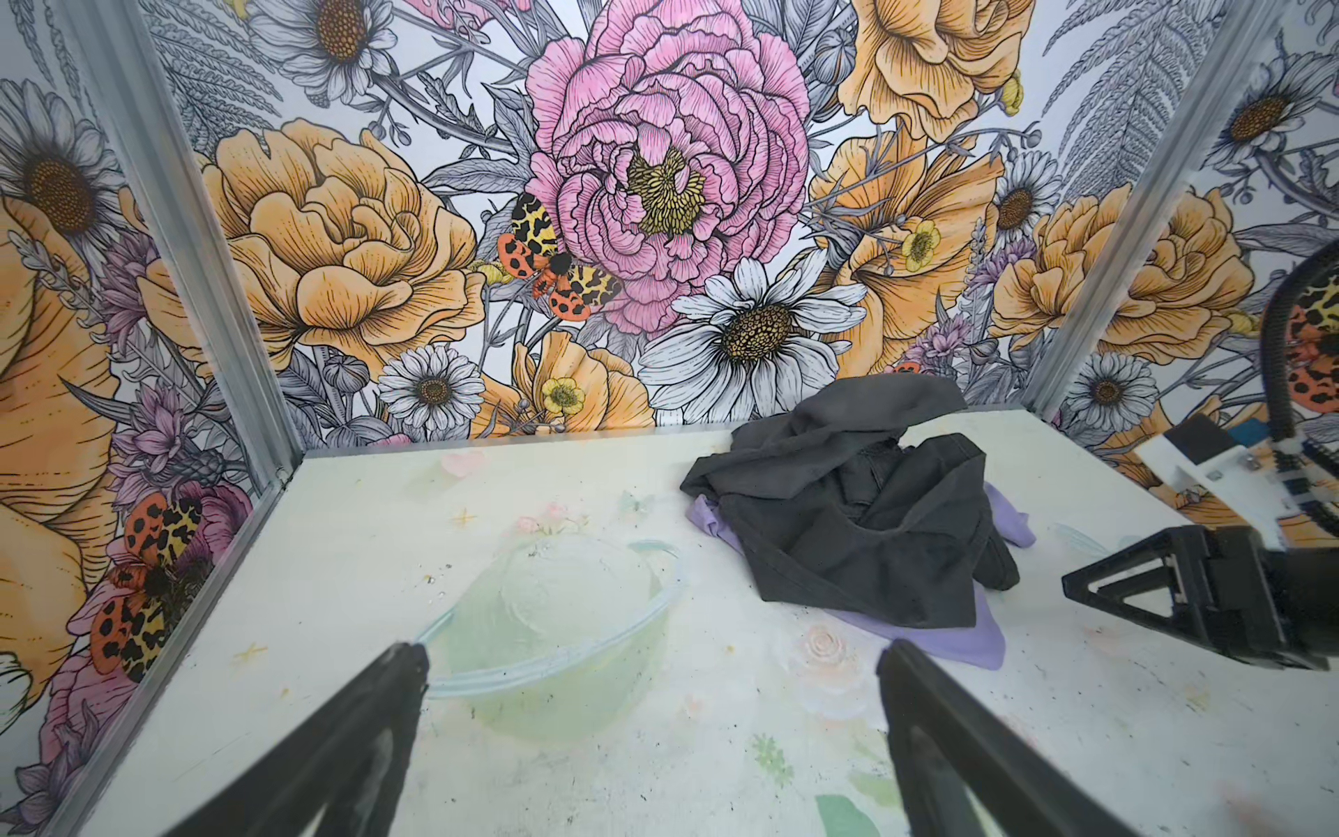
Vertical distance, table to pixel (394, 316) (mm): 155
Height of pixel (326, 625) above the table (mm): 0
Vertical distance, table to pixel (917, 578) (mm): 54
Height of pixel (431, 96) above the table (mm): 371
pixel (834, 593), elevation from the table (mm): 38
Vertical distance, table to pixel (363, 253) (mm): 225
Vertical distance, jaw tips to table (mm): 297
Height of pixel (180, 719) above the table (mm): 0
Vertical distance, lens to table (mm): 390
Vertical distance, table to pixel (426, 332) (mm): 135
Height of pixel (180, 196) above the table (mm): 282
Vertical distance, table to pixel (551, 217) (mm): 267
